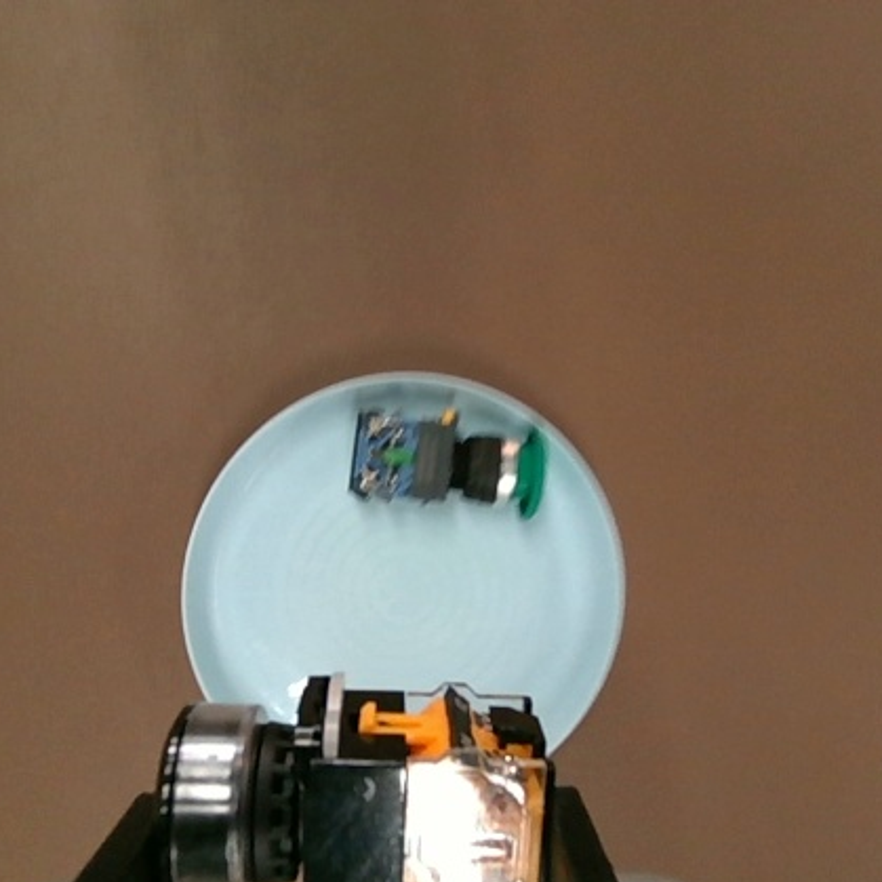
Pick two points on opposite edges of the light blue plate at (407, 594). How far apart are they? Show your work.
True size ≈ 18.0 cm
Opposite edges: (194, 530), (623, 574)
Apparent size = √((623 - 194)² + (574 - 530)²) = 431 px
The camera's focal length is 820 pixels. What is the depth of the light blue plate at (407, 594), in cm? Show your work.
Depth = focal length · true size / apparent size = 820 · 18.0 / 431 = 34.2 cm
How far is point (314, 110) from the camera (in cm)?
33.5
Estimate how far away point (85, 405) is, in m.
0.34
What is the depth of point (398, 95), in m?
0.34
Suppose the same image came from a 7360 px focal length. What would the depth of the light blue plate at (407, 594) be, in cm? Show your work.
Depth = focal length · true size / apparent size = 7360 · 18.0 / 431 = 307.4 cm
